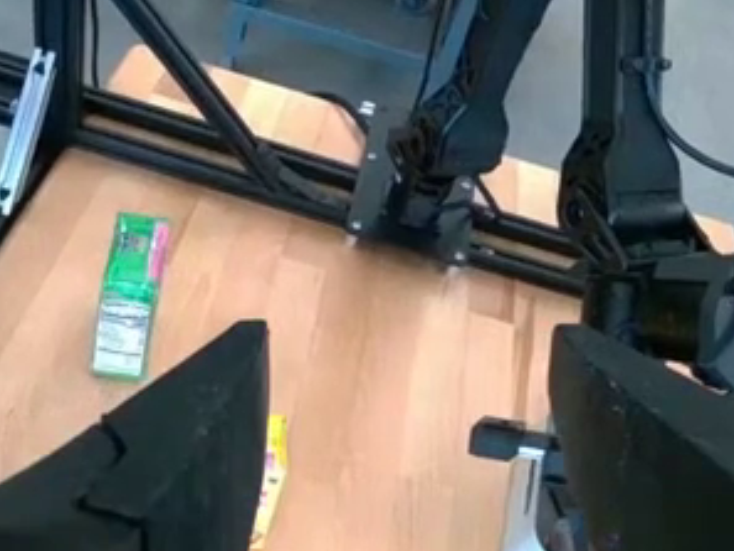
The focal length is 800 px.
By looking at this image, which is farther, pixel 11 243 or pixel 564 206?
pixel 11 243

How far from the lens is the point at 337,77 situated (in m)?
2.23

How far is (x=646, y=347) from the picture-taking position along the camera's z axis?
1.673ft

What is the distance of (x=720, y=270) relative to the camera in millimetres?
467

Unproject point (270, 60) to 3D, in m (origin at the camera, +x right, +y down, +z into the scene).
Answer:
(-0.271, -0.602, 2.203)

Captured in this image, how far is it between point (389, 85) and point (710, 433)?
2264mm

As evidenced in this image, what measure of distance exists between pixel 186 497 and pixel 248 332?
3.4cm

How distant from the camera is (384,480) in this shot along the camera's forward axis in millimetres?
651

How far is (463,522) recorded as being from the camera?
2.121ft

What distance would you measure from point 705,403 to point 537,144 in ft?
7.84

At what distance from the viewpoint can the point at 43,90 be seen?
0.71 m

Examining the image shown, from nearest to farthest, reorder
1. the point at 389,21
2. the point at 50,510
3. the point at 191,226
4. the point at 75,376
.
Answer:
1. the point at 50,510
2. the point at 75,376
3. the point at 191,226
4. the point at 389,21

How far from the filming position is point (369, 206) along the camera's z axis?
80.9 centimetres

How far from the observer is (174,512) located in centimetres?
6.6

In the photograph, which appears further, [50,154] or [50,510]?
[50,154]

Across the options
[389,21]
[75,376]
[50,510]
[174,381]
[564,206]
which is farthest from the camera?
[389,21]

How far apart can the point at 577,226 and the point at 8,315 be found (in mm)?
455

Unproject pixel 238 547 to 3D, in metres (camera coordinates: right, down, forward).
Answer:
(-0.014, 0.030, 0.091)

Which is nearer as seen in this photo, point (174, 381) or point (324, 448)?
point (174, 381)

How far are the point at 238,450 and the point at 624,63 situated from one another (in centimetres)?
48.8

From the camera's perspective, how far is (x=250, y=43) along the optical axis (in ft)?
7.30

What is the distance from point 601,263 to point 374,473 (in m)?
0.26

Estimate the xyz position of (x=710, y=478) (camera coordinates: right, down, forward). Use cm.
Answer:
(2.9, 1.7, 7.1)
